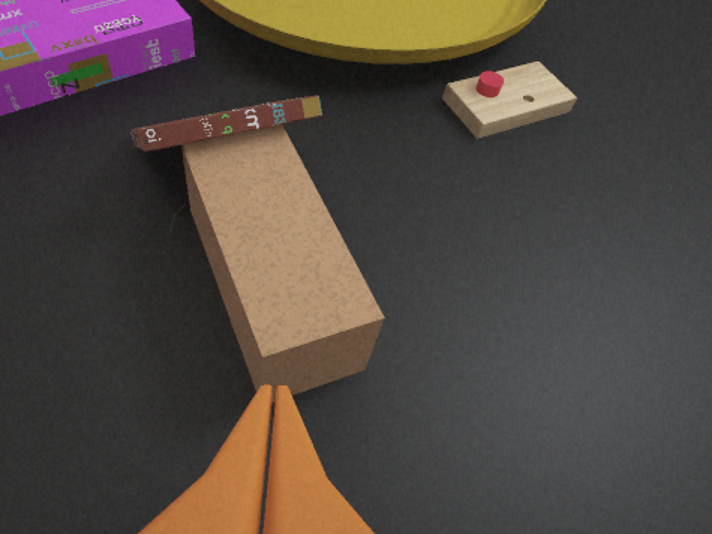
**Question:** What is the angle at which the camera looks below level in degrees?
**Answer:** 54 deg

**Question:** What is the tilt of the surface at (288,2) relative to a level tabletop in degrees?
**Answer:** 0 deg

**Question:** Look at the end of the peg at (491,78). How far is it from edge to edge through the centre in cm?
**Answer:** 1.4cm

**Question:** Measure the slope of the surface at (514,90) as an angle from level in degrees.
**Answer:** 1 deg

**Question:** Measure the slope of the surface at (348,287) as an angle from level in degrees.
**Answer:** 0 deg

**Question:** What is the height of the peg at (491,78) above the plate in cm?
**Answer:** 0.8cm

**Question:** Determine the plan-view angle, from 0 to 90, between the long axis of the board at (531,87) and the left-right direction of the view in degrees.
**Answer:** 28 deg

